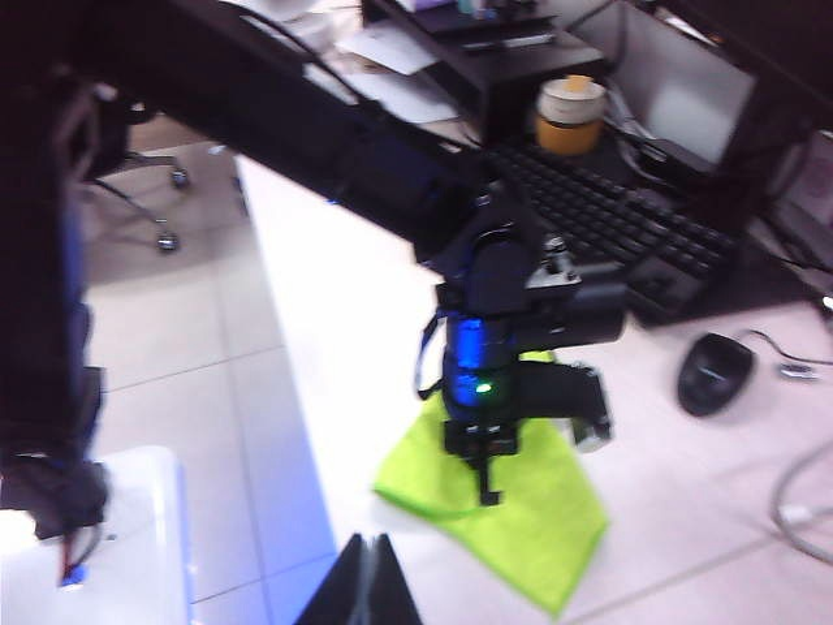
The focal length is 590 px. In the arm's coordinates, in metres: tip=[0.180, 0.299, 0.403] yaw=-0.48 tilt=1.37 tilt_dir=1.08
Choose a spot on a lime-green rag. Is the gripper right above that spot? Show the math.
Lime-green rag: at (536, 539)
Where the gripper would land: below the image
Error right in the image: about 0.101 m
Error up in the image: about 0.183 m
Image right, in the arm's axes = (cos(yaw), sin(yaw)) = (cos(-0.48), sin(-0.48)) = (0.887, -0.462)
Image up, in the arm's axes = (-sin(yaw), cos(yaw)) = (0.462, 0.887)
Move = error right * image right + error up * image up = 0.101 * (0.887, -0.462) + 0.183 * (0.462, 0.887) = (0.174, 0.116) m
New position = tip + move = (0.180, 0.299) + (0.174, 0.116) = (0.354, 0.415) m
Length of the move = sqrt(0.174^2 + 0.116^2) = 0.209 m
Lined up (within 0.02 m)? 0.209 >= 0.02, so no
